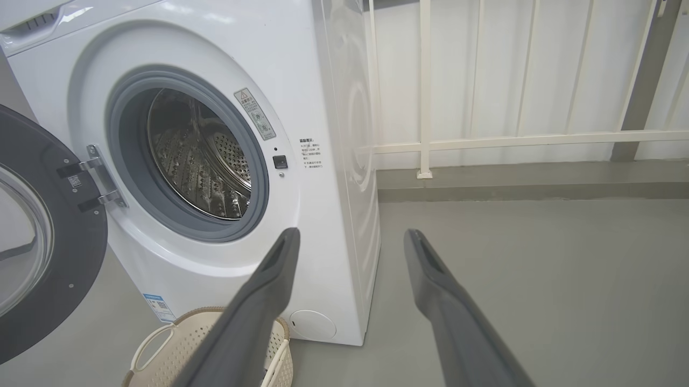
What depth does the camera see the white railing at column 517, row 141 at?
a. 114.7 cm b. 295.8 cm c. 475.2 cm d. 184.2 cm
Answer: a
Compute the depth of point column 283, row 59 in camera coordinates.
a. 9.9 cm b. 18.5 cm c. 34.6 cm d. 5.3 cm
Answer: c
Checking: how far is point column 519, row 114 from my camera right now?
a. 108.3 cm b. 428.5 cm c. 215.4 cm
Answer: a
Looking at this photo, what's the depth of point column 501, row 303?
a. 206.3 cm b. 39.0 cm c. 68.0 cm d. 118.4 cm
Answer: c
